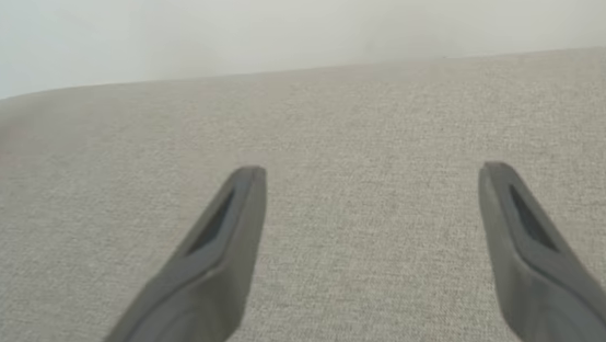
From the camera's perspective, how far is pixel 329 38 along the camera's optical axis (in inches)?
25.48

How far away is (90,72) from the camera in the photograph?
34.26 inches

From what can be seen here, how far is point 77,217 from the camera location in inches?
12.23

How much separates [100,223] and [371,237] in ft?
0.50

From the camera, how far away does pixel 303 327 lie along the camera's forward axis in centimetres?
20.1

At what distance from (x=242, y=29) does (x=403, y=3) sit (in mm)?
218

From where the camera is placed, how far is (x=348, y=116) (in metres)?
0.33

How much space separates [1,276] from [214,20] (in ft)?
1.60

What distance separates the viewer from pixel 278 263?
23.2cm

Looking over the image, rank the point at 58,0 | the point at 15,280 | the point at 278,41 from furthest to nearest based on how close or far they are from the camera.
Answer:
the point at 58,0 > the point at 278,41 > the point at 15,280

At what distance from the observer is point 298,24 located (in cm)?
65.6

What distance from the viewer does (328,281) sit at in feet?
0.70

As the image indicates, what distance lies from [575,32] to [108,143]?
44.3 centimetres

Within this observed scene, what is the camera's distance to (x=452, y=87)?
1.089 feet

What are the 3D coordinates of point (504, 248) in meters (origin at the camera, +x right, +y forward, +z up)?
(0.032, 0.083, -0.012)

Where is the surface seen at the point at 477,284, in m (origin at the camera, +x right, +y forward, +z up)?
(0.063, 0.189, -0.041)

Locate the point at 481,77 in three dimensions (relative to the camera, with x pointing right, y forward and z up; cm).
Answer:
(11.5, 33.6, 6.2)

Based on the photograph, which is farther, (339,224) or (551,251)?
(339,224)

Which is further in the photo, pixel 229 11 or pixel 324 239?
pixel 229 11

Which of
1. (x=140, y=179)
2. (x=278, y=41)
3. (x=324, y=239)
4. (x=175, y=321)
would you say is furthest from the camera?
(x=278, y=41)

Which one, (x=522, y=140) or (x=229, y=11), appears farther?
(x=229, y=11)

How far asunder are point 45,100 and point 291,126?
31.7cm
